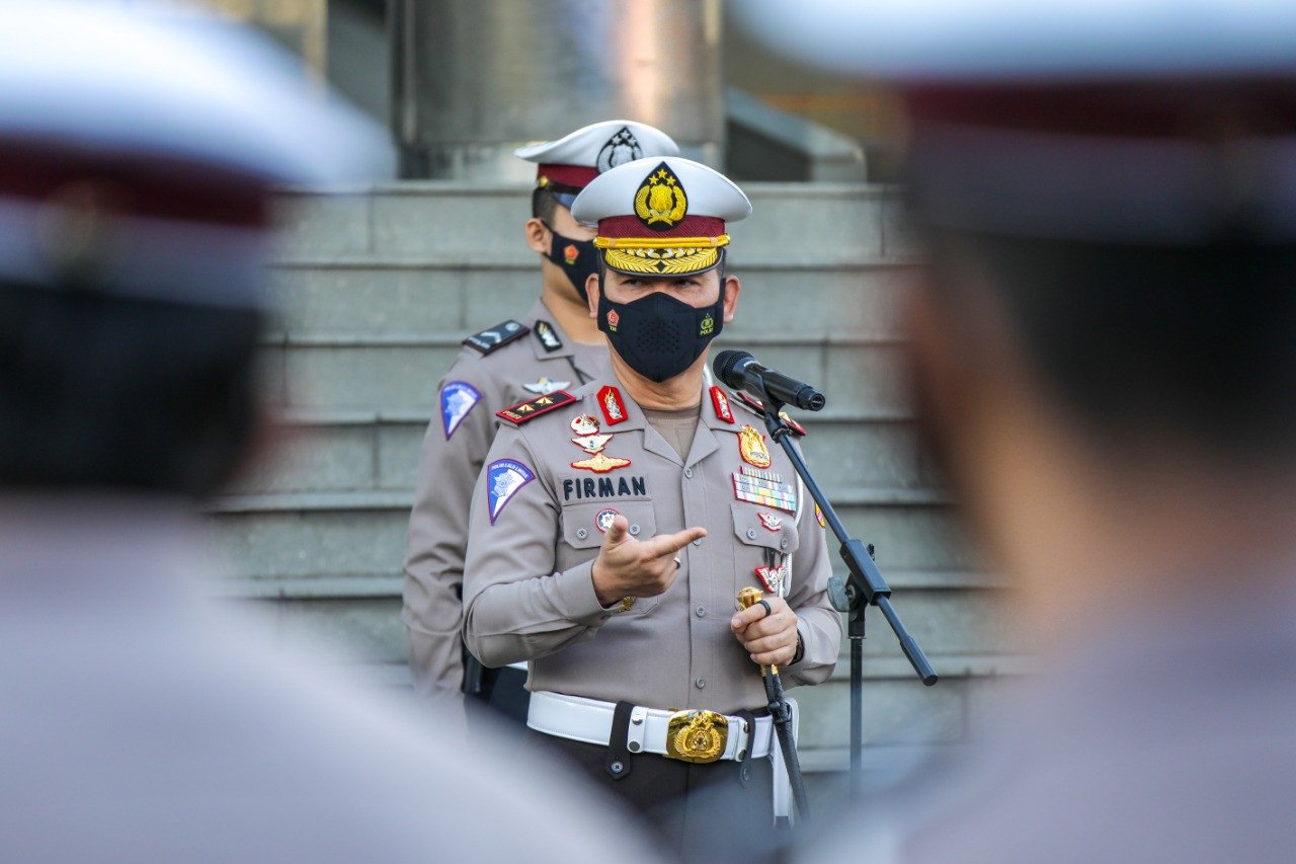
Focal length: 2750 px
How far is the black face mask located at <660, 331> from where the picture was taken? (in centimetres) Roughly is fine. Around 360 cm.
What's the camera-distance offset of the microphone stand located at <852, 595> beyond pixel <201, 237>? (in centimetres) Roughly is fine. Around 151 cm.
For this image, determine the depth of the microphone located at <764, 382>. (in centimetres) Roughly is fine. Around 353 cm.
